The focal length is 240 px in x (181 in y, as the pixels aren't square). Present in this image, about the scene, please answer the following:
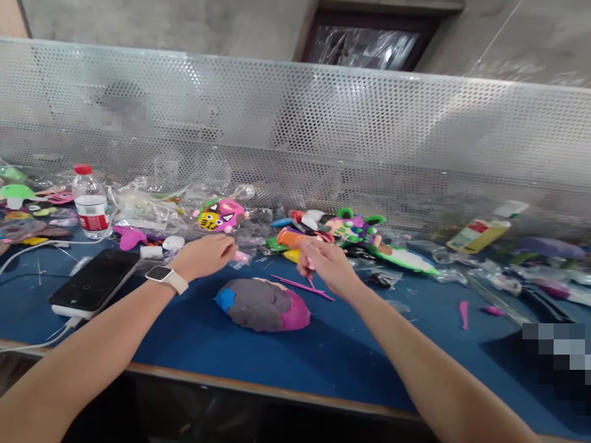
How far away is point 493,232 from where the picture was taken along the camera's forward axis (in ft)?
2.97

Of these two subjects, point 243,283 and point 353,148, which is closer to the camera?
point 243,283

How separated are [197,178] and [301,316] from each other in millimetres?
609

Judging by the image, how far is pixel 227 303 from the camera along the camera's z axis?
0.38m

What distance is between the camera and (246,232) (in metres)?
0.66

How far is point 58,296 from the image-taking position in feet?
0.88

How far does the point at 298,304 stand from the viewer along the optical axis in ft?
1.39

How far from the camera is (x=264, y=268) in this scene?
55.8 cm

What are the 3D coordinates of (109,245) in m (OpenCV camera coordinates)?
(-0.421, 0.073, 0.458)

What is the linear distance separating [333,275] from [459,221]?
27.87 inches

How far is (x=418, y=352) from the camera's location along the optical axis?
385 millimetres

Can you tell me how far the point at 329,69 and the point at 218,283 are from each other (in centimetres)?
66.2

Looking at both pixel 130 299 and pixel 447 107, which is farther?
pixel 447 107

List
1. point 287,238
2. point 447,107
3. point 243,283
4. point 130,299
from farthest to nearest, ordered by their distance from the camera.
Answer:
point 447,107, point 287,238, point 243,283, point 130,299

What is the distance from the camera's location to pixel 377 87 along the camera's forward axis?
654 mm

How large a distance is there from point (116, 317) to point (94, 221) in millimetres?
319

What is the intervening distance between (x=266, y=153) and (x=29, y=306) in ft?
2.43

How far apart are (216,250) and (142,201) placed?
11.84 inches

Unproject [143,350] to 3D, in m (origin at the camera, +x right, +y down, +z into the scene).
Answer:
(-0.203, 0.240, 0.280)

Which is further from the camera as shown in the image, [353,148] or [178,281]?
[353,148]

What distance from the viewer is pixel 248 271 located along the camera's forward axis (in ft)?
1.75

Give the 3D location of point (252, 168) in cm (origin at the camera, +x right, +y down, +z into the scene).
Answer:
(-13.3, -21.9, 76.3)

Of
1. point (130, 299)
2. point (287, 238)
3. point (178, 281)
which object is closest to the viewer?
point (130, 299)
